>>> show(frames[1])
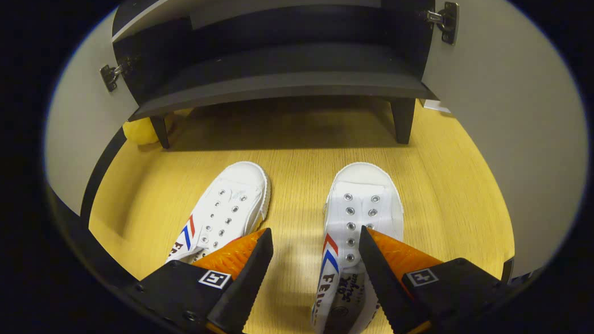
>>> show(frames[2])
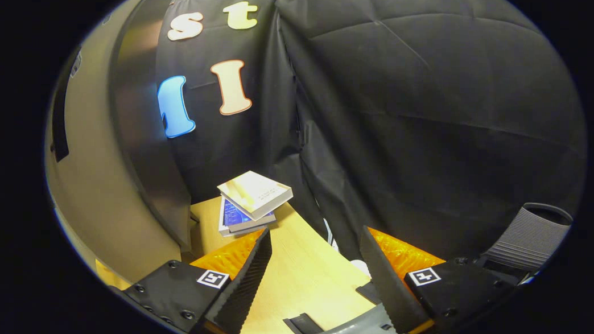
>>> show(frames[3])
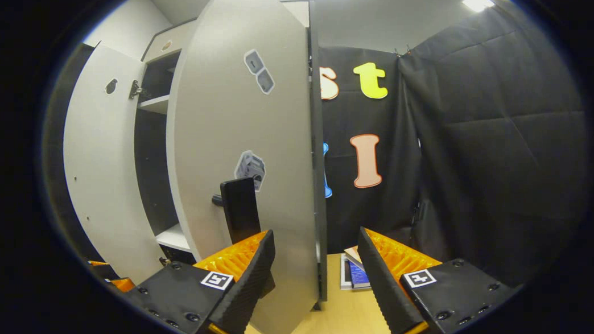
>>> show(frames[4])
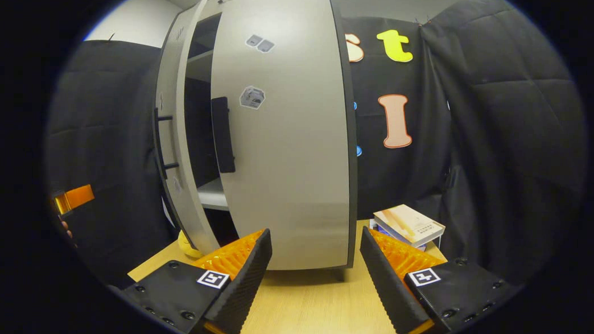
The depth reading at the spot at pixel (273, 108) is 27.5 centimeters.
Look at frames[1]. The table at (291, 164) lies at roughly 27.5 centimeters from the camera.
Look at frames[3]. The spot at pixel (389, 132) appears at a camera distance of 88.1 centimeters.
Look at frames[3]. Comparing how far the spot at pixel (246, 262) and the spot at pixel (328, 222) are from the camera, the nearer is the spot at pixel (246, 262).
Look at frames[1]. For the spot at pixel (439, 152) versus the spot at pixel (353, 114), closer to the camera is the spot at pixel (439, 152).
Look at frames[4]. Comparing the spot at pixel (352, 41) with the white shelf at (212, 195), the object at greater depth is the spot at pixel (352, 41).
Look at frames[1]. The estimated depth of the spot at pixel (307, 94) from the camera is 18.6 centimeters.
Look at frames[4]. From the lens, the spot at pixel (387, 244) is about 10.5 centimeters away.
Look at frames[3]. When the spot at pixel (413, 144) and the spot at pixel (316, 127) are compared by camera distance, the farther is the spot at pixel (413, 144).
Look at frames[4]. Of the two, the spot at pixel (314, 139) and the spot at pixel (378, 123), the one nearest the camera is the spot at pixel (314, 139).
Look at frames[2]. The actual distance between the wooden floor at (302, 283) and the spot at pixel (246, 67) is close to 100.7 centimeters.
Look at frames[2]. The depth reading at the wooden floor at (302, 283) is 35.7 centimeters.
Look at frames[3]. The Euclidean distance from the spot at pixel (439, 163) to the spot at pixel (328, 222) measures 64.8 centimeters.
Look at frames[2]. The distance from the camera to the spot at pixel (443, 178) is 38.9 centimeters.
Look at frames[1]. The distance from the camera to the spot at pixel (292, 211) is 23.1 centimeters.
